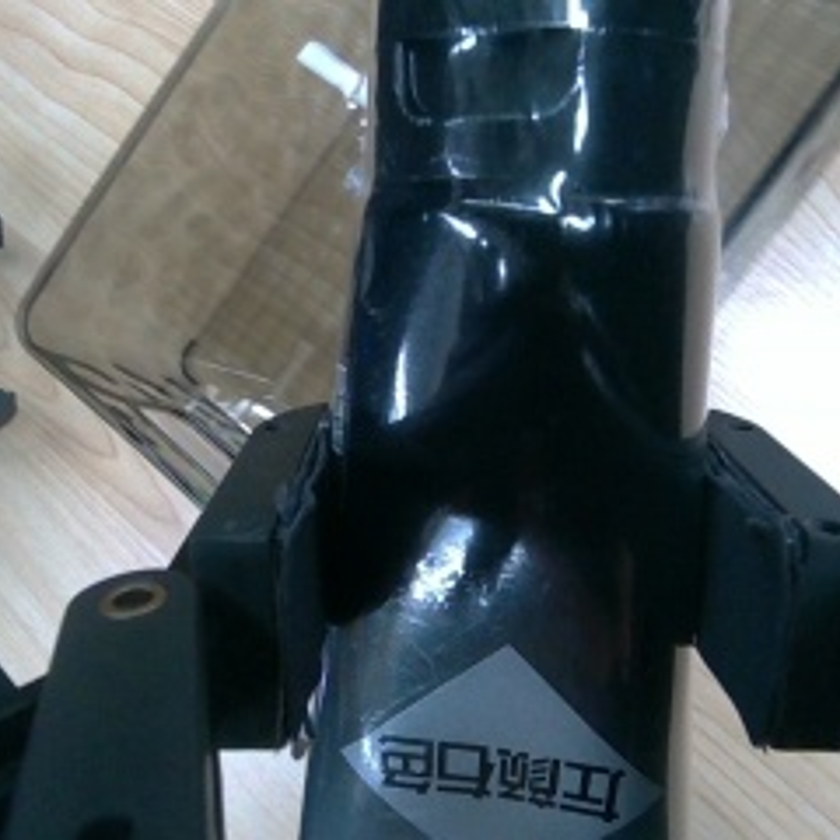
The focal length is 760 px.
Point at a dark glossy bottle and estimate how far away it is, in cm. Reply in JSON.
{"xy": [512, 551], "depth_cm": 7.8}
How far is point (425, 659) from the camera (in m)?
0.079
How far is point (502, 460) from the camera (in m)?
0.078
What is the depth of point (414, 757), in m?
0.079
